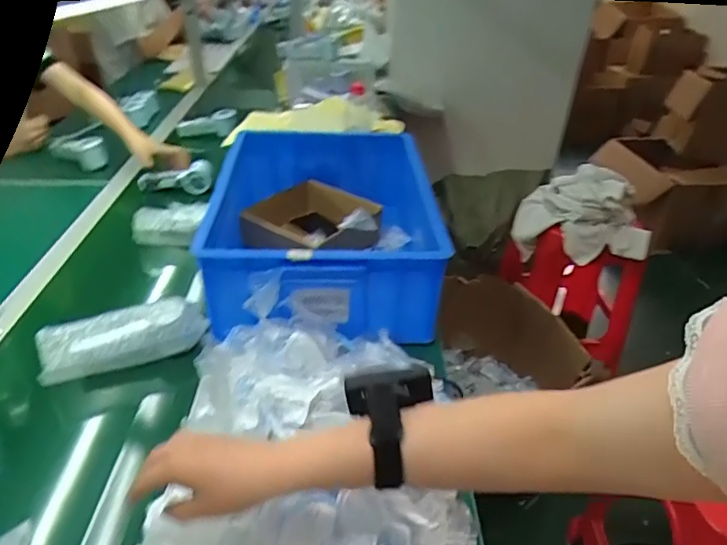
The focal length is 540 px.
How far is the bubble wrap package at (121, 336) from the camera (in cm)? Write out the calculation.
Edges: (39, 357), (206, 319)
Real size: about 23.4 cm
Size in pixels = sqrt((206 - 39)^2 + (357 - 319)^2) = 171 px
Distance from the camera = focal length * real size / size in pixels = 540 * 23.4 / 171 = 73.9 cm
